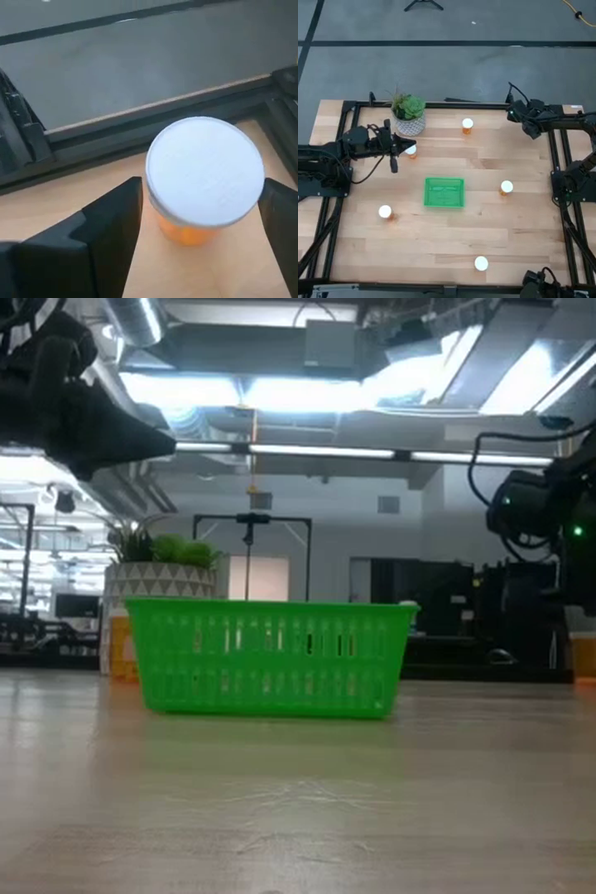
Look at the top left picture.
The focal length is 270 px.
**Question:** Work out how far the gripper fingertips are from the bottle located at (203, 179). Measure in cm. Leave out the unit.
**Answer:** 1.7

